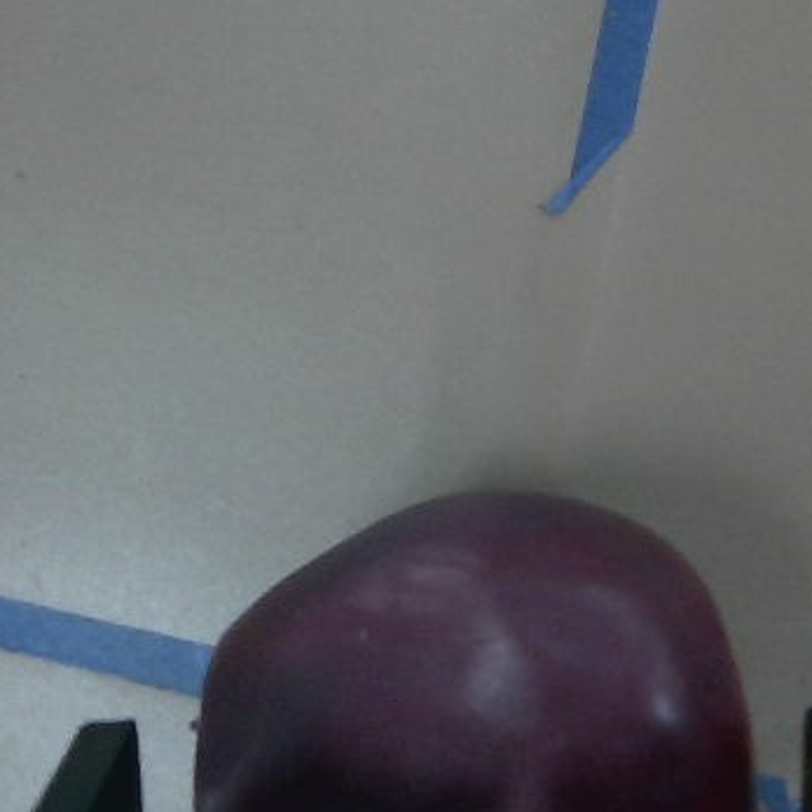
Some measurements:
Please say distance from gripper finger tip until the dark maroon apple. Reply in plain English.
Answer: It's 0.011 m.
